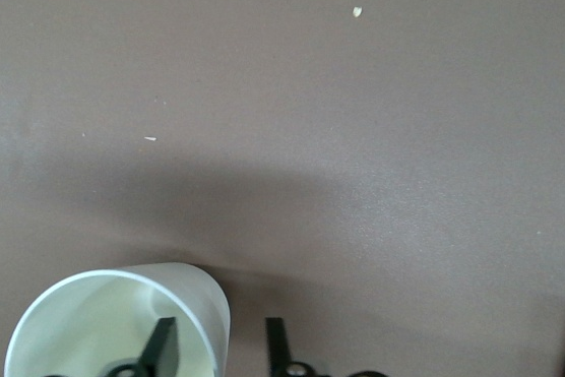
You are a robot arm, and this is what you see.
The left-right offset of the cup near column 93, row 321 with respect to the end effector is 2.3 in to the left.
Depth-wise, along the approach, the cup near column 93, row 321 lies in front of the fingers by 0.6 in.
